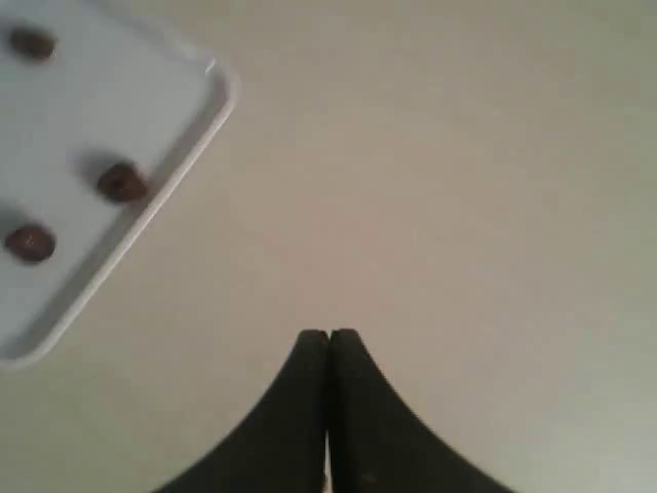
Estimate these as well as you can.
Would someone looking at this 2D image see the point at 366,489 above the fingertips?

no

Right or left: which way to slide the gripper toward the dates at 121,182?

left

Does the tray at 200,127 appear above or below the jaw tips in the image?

above

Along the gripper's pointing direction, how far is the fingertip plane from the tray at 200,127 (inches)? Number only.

10.0

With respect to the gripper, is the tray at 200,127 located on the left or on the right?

left

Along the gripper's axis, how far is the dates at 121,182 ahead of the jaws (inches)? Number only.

8.4

